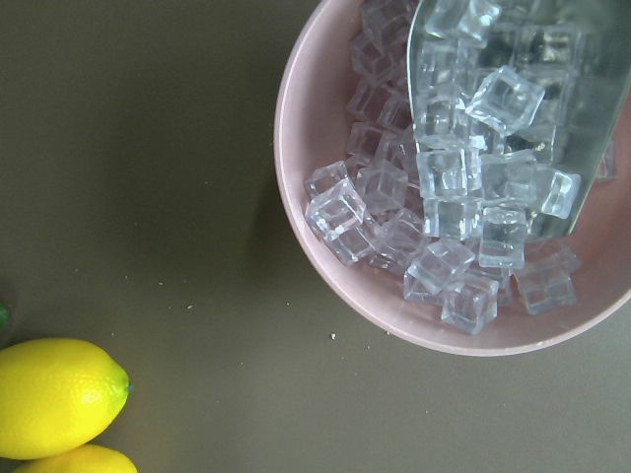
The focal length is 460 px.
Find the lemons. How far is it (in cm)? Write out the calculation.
Location: (59, 394)
Endpoints: (65, 338), (65, 451)
Size in pixels = 451 − 338 = 113 px
Physical size ≈ 6.5 cm
Distance from the camera = focal length × physical size / size in pixels = 460 × 6.5 / 113 = 26.5 cm
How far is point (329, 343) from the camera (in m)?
0.319
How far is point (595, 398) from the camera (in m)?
0.329
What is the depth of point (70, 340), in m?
0.285
